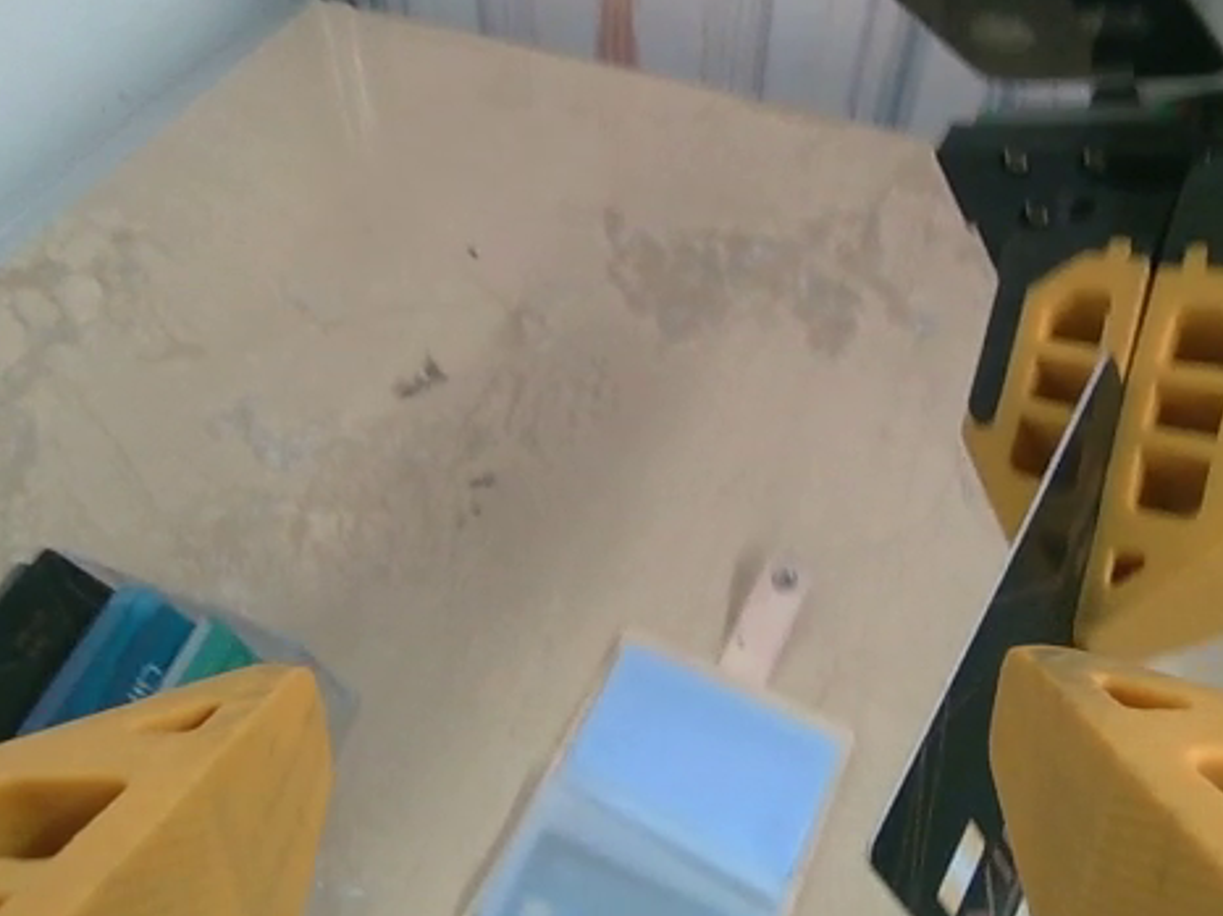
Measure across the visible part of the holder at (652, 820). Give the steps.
Real size ≈ 10.0 cm
Edge pixels: (572, 732), (805, 859)
Size in pixels = √((805 − 572)² + (859 − 732)²) = 265 px
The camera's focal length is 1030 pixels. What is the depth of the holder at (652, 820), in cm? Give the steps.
Distance = focal length × real size ÷ size in pixels = 1030 × 10.0 ÷ 265 = 38.9 cm
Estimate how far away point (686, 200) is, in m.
0.647
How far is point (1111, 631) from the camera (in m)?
0.159
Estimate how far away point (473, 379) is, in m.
0.540
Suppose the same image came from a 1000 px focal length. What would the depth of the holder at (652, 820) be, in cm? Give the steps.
Distance = focal length × real size ÷ size in pixels = 1000 × 10.0 ÷ 265 = 37.7 cm
